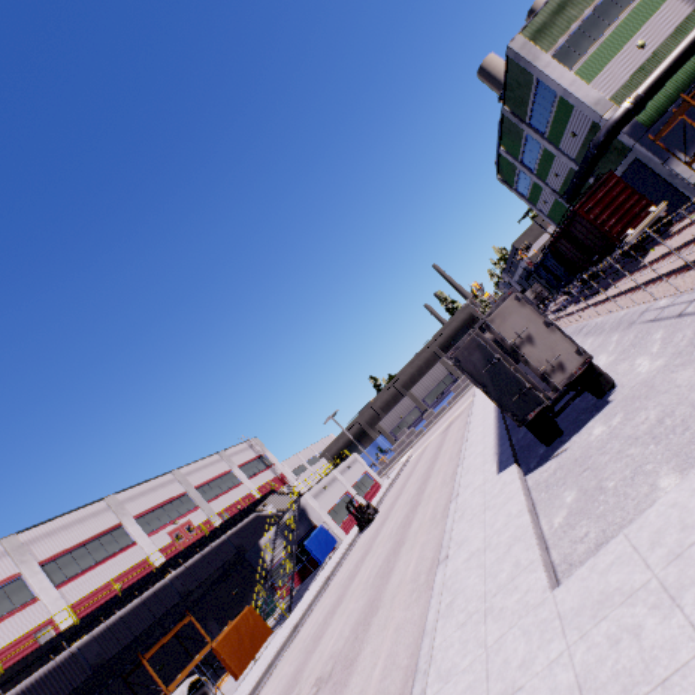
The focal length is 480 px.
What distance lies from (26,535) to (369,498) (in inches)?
1188

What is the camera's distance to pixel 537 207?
5124 cm

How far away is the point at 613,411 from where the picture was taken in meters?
12.0

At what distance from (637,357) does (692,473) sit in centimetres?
914

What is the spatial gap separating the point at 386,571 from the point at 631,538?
524 inches

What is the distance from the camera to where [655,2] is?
27.3 m

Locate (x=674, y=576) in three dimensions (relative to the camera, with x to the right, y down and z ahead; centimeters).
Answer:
(334, 232, 486)

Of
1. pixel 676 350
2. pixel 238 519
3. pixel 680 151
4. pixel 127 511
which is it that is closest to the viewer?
pixel 676 350

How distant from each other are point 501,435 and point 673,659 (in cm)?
1536

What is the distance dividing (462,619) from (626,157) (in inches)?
1252

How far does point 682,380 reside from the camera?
9.97 metres

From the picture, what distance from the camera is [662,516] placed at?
5832 millimetres

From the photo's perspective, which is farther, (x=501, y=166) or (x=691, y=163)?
(x=501, y=166)

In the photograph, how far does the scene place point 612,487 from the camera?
873 centimetres

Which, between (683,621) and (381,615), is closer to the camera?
(683,621)

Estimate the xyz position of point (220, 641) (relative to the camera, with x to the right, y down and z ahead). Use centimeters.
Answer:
(-607, 1413, 2354)

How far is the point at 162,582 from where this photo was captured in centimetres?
3473

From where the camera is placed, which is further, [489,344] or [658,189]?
[658,189]

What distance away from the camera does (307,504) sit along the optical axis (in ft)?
133

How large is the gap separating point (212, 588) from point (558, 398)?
1245 inches

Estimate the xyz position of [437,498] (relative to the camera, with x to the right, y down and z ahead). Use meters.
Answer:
(4.02, 6.66, 21.32)

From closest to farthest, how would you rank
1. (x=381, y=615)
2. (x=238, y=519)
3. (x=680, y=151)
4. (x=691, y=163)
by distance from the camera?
(x=381, y=615)
(x=691, y=163)
(x=680, y=151)
(x=238, y=519)

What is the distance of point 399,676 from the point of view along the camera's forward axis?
9289 mm
